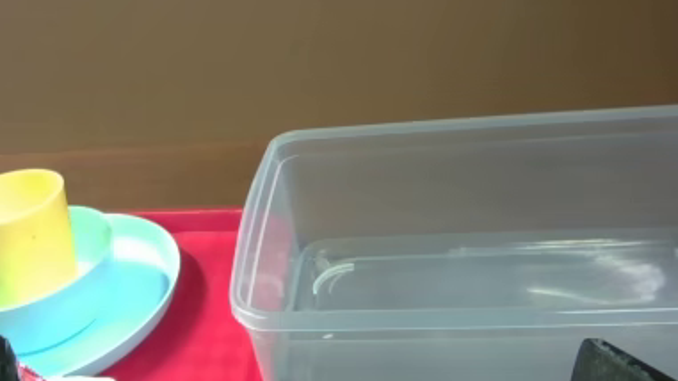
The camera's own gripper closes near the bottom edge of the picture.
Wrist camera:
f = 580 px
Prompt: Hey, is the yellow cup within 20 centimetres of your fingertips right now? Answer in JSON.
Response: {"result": false}

